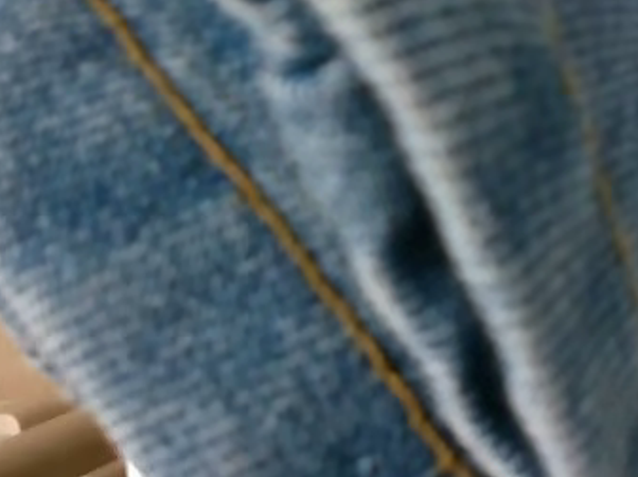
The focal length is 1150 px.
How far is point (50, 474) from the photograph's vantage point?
0.961m

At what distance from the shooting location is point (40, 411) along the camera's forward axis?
1071mm

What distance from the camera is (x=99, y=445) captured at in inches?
39.86

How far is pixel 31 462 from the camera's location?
3.132ft

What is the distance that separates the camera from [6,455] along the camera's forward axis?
0.949 meters
